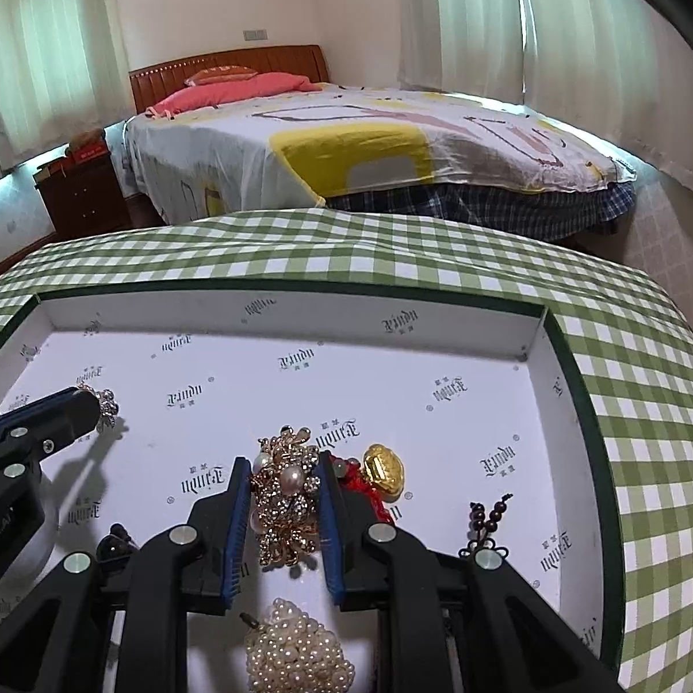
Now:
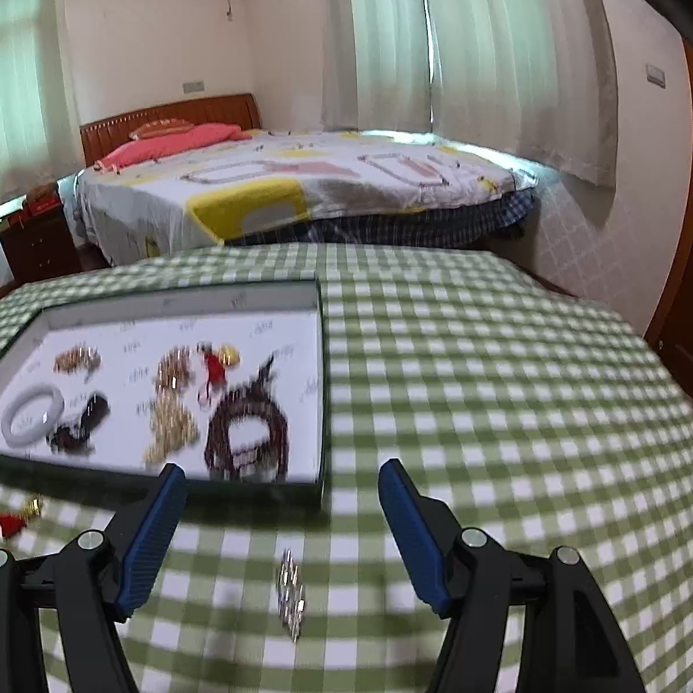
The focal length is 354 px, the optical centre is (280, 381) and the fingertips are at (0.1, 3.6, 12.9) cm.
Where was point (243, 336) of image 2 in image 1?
[415, 406]
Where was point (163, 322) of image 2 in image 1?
[246, 344]
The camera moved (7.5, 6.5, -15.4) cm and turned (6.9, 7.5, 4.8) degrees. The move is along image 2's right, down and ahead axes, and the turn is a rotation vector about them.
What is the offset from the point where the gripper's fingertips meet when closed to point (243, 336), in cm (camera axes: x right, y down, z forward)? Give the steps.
Match in image 1: (415, 406)
Lens distortion: small
Without the rotation = (415, 406) rotated by (-6.9, -7.5, -4.8) degrees = (369, 438)
Parallax in x = 369 - 243 = 126 px
Pixels from centre = 369 - 280 = 89 px
Depth = (focal length * move right - pixels from centre * move ahead) / parallax = (354 * 7.5 - 89 * (-15.4)) / 126 = (2655 - (-1370.6)) / 126 = 4025.6 / 126 = 31.9 cm
Right of the camera = (x - centre x) * depth / focal length = (243 - 280) * 31.9 / 354 = -3.3 cm
Down from the camera = (y - centre y) * depth / focal length = (336 - 381) * 31.9 / 354 = -4.1 cm
From the fingertips = (right, down, depth) - fingertips = (-3.3, -4.1, 31.9) - (0.1, 3.6, 12.9) = (-3.4, -7.7, 19.0) cm
Between the fingers? no
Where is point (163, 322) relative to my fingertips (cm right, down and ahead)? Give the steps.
Match in image 1: (246, 344)
Lens distortion: small
Without the rotation = (246, 344) rotated by (-6.9, -7.5, -4.8) degrees = (197, 391)
Parallax in y = 391 - 322 = 69 px
Pixels from centre = 391 - 381 = 10 px
Depth = (focal length * move down - pixels from centre * move ahead) / parallax = (354 * 6.5 - 10 * (-15.4)) / 69 = (2301 - (-154)) / 69 = 2455 / 69 = 35.6 cm
Right of the camera: about -12.3 cm
Down from the camera: about -6.2 cm
From the fingertips = (right, down, depth) - fingertips = (-12.3, -6.2, 35.6) - (0.1, 3.6, 12.9) = (-12.4, -9.8, 22.7) cm
Between the fingers? no
